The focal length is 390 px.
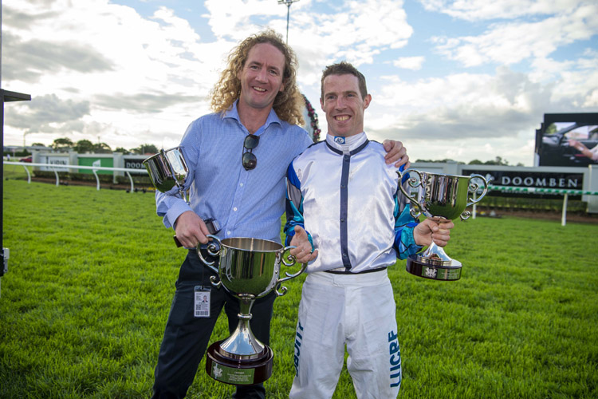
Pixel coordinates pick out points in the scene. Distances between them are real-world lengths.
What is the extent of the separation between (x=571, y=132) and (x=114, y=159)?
39.3 m

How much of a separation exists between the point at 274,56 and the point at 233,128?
0.47 metres

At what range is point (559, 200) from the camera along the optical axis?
21.5 m

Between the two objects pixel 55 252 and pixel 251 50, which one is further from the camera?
pixel 55 252

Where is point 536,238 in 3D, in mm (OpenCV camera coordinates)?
(6454, 1052, 10664)

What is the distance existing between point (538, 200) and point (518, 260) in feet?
55.2

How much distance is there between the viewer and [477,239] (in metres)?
9.84

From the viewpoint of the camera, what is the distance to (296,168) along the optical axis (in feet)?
7.27

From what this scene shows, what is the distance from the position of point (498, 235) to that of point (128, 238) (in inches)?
371

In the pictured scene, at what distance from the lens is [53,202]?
40.2 feet

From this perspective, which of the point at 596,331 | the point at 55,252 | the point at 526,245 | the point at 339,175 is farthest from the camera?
the point at 526,245

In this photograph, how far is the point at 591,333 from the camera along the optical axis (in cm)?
400

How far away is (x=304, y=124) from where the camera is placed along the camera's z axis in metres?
2.68

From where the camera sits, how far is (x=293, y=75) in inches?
99.9

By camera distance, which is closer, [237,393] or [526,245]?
[237,393]

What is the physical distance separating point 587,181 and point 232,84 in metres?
26.0

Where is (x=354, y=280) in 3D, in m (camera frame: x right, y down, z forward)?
(0.28, 0.42, 2.01)

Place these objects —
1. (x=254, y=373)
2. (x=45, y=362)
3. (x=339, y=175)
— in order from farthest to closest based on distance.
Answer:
(x=45, y=362) → (x=339, y=175) → (x=254, y=373)

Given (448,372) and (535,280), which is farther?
(535,280)

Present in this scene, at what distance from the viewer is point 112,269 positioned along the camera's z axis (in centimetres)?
525

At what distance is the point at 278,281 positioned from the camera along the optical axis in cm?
174

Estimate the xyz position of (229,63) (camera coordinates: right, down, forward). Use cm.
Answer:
(-46, -90, 258)

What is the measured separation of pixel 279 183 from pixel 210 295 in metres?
0.73
